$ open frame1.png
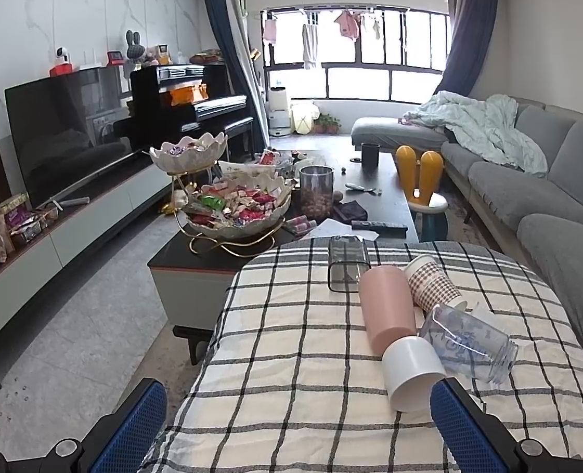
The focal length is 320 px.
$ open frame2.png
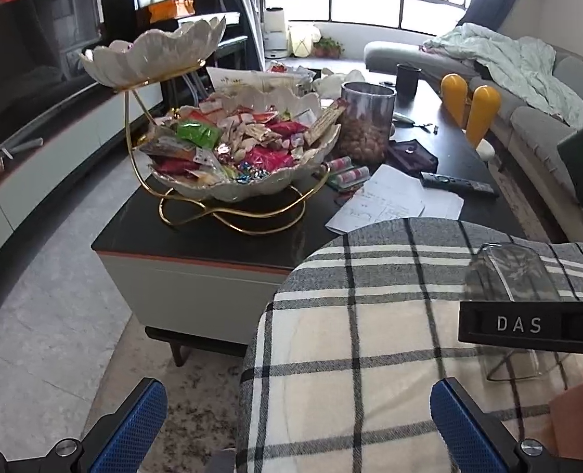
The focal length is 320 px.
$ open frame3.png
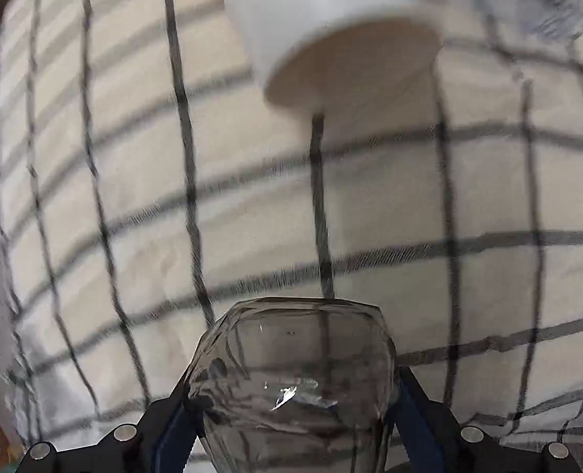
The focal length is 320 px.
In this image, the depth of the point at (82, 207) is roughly 14 cm.
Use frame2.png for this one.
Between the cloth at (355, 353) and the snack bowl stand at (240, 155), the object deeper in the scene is the snack bowl stand.
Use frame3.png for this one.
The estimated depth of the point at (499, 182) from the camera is 11 cm.
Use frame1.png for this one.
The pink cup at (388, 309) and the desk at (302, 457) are 20 cm apart.
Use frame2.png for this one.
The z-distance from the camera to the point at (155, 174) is 39 cm.
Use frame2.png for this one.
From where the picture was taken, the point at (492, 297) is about 18 cm away.
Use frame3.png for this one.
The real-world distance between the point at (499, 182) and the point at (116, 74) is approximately 18 cm.
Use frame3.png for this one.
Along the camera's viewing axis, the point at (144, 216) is 13 cm out.
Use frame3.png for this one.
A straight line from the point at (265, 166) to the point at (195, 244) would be 4 cm long.
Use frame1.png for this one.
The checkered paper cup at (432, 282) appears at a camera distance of 41 cm.
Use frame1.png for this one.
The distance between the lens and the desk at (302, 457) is 26 cm.
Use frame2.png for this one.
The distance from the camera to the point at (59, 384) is 64 cm.
